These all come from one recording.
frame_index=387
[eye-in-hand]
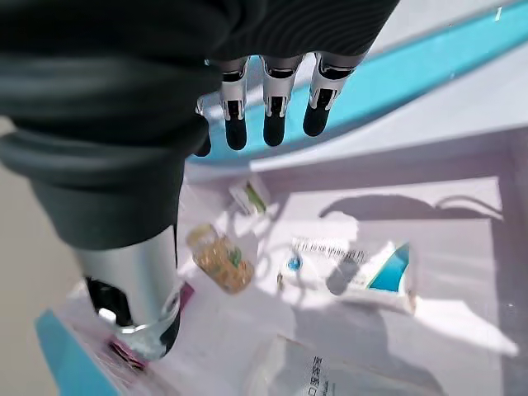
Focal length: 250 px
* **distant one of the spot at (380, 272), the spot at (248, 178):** the spot at (248, 178)
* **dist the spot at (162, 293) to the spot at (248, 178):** 32 cm
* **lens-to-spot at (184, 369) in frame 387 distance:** 27 cm
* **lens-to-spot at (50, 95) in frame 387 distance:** 4 cm
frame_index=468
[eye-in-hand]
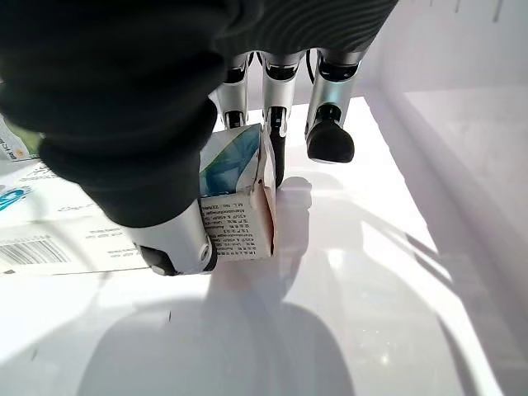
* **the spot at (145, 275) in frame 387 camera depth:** 7 cm
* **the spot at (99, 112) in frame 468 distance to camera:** 4 cm
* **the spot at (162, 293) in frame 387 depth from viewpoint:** 7 cm
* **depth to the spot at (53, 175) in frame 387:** 5 cm
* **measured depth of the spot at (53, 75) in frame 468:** 4 cm
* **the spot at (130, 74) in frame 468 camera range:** 4 cm
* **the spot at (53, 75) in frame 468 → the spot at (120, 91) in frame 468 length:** 1 cm
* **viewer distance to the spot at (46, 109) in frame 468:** 4 cm
